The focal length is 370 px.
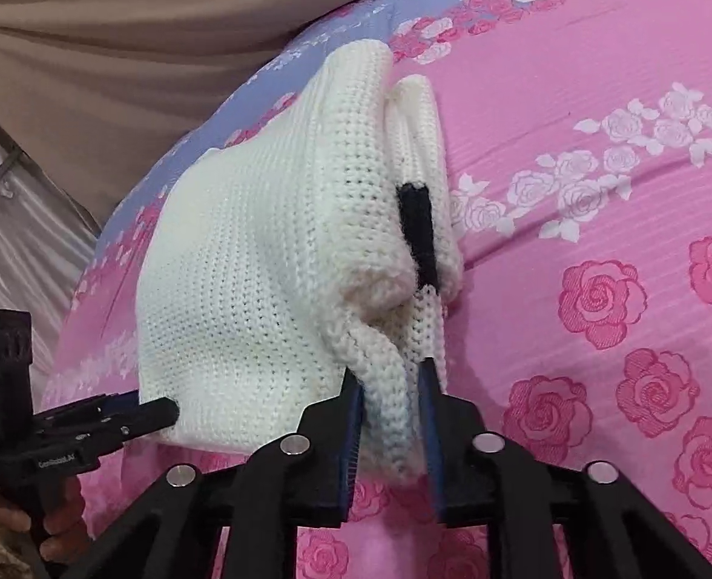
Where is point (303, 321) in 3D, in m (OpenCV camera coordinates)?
(-0.020, 0.012, 0.143)

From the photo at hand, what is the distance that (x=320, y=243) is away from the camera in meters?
0.132

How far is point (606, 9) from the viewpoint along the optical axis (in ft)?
0.629

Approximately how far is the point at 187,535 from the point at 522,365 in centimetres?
12.9

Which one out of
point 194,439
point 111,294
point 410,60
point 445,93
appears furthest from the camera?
point 111,294

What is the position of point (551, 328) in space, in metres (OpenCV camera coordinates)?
(0.078, 0.016, 0.135)

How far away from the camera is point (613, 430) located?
0.102m

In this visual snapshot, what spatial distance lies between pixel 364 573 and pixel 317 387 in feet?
0.295

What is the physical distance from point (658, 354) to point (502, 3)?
364mm

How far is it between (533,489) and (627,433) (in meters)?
0.071

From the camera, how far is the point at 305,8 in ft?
1.690

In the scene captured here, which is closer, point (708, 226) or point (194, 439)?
point (708, 226)

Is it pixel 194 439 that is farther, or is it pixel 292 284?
pixel 194 439

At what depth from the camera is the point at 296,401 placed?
0.151m

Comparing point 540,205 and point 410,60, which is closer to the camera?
point 540,205

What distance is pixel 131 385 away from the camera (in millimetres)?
339

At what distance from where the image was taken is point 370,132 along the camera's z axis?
14.8 cm

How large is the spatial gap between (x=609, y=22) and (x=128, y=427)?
0.450m

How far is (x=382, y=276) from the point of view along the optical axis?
0.129 meters

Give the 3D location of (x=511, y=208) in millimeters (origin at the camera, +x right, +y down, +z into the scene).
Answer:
(76, -40, 170)

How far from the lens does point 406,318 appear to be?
139mm

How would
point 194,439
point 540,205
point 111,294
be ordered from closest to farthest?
point 540,205, point 194,439, point 111,294

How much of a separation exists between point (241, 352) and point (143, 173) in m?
0.903
